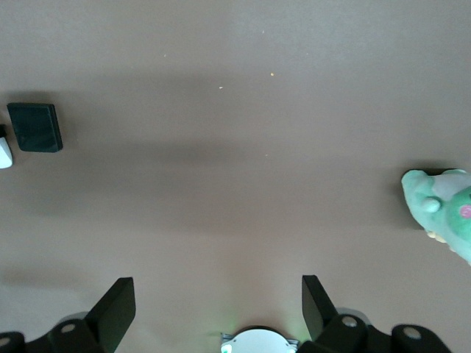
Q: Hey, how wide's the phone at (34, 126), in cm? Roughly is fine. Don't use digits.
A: Eight centimetres.
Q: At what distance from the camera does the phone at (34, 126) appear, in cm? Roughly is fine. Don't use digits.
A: Forty-eight centimetres.
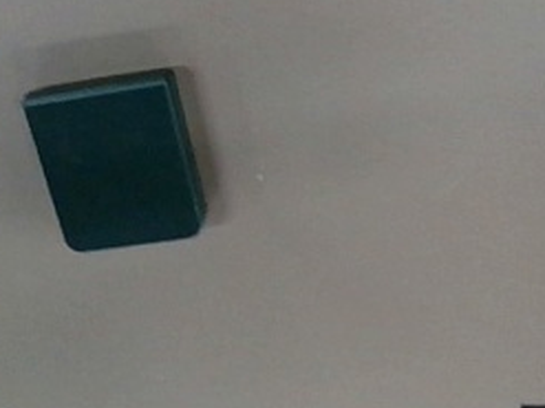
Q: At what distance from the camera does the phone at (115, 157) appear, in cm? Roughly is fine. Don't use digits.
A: Forty centimetres.
